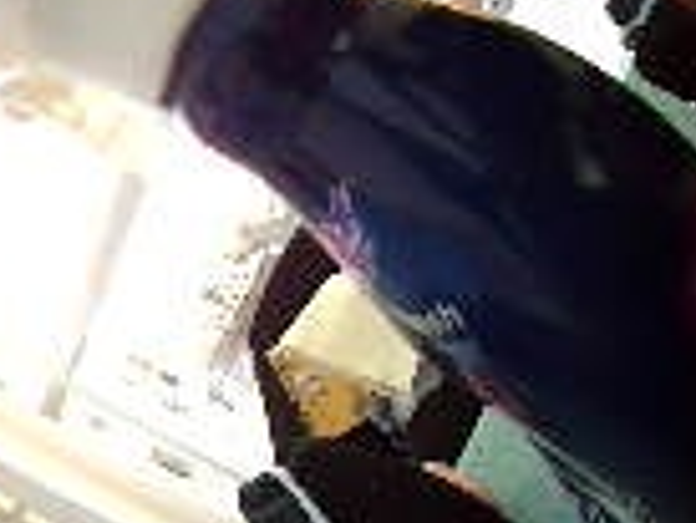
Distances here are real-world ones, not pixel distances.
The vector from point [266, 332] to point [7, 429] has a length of 49.6in.
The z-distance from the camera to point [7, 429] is 38.0in.
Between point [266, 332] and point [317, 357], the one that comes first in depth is point [317, 357].
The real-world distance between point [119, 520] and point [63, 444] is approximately 14.6in.
